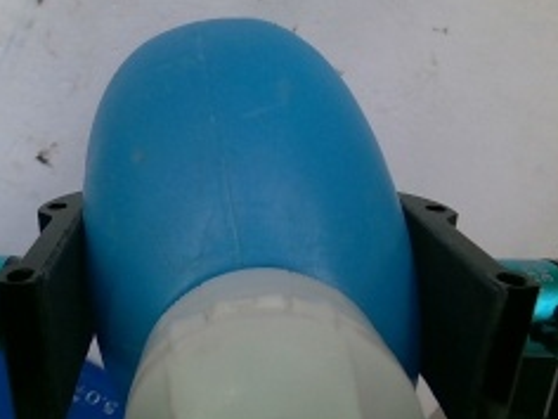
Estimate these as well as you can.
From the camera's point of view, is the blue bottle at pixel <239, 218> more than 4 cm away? yes
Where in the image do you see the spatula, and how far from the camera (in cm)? not in frame
